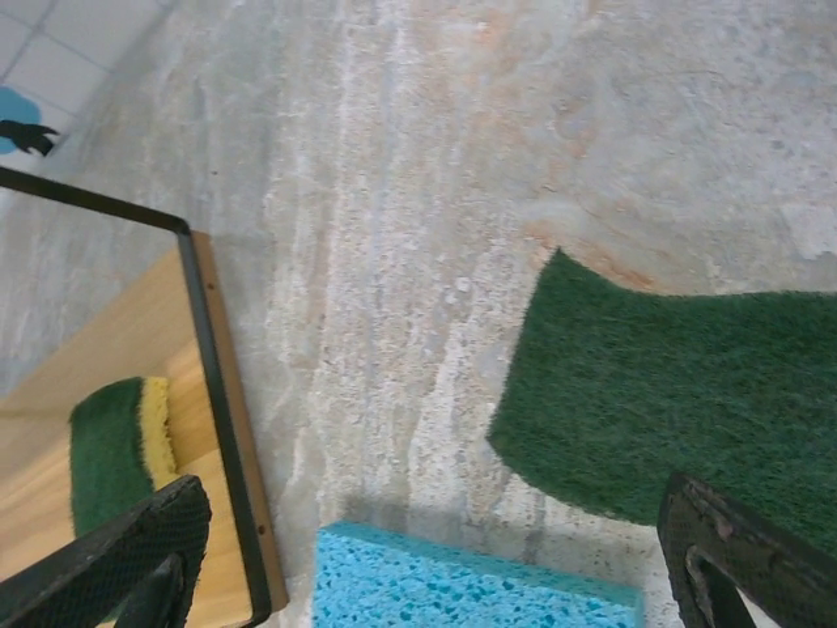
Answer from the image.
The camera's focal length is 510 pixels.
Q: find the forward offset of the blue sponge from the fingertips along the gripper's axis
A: Approximately 54 mm.
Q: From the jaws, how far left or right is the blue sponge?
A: Left 19 mm.
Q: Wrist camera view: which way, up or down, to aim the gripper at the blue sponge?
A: Down.
